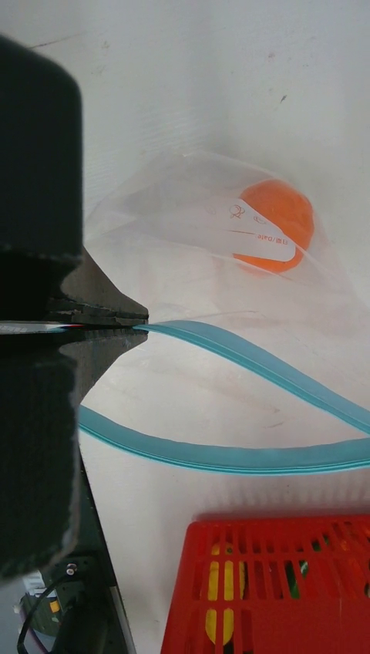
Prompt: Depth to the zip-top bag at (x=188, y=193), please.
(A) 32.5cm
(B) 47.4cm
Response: (A)

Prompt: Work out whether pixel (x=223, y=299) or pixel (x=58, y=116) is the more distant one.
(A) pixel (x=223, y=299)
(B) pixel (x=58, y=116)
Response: (A)

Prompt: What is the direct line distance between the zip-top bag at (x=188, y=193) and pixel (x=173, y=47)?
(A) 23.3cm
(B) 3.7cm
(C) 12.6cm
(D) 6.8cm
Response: (C)

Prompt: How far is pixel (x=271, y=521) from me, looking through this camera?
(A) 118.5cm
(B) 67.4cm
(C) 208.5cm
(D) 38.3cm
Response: (D)

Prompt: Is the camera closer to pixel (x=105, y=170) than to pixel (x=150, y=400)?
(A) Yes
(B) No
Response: (A)

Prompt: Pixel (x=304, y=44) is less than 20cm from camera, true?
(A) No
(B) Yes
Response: (A)

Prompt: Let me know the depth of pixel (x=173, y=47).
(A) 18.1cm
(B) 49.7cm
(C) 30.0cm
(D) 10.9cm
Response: (C)

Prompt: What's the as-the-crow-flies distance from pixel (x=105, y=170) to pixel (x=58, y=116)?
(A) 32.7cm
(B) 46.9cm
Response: (A)

